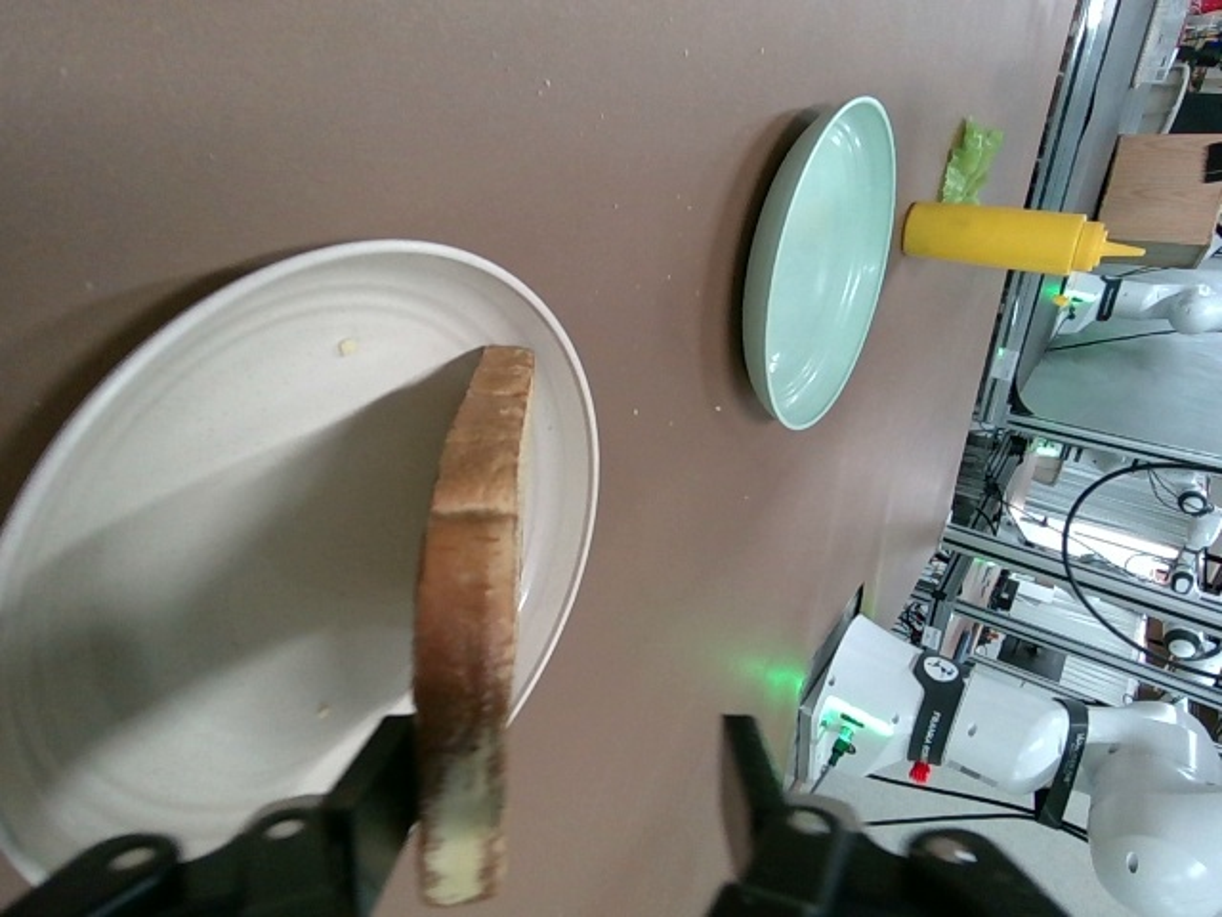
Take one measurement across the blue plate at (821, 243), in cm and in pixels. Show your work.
Actual size ≈ 19.5 cm
Opposite edges: (782, 420), (853, 99)
Size in the image = √((853 - 782)² + (420 - 99)²) = 329 px
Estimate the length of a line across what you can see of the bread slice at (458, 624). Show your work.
Actual size ≈ 1.9 cm
Opposite edges: (417, 622), (514, 628)
Size in the image = √((514 - 417)² + (628 - 622)²) = 97 px
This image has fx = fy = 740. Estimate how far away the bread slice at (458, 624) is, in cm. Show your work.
Depth = focal length · actual size / size in the image = 740 · 1.9 / 97 = 14.5 cm
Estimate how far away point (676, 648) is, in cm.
49.1
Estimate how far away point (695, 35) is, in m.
0.323
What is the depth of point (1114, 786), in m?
0.756
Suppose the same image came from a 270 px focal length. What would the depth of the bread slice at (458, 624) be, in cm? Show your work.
Depth = focal length · actual size / size in the image = 270 · 1.9 / 97 = 5.3 cm
